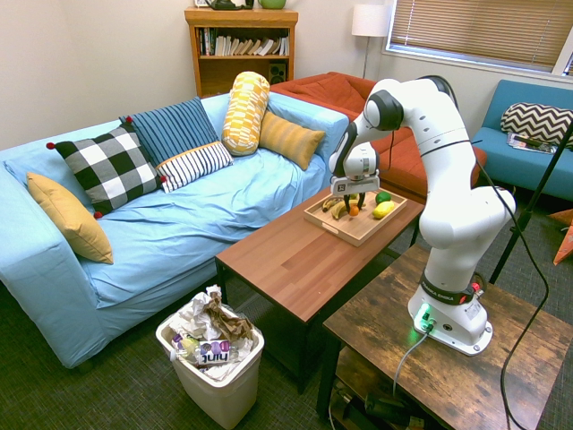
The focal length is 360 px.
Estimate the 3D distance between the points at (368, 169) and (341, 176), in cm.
10.0
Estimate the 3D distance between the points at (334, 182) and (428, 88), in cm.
59.3
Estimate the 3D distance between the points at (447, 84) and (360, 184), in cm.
59.5
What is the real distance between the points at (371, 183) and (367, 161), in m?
0.20
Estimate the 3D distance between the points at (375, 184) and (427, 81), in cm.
60.0
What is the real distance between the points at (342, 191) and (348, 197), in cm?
4.9
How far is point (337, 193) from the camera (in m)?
1.45
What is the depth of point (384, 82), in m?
0.99
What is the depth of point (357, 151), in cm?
127.4
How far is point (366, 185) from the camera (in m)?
1.45
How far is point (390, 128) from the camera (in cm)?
106.7
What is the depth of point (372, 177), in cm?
142.2
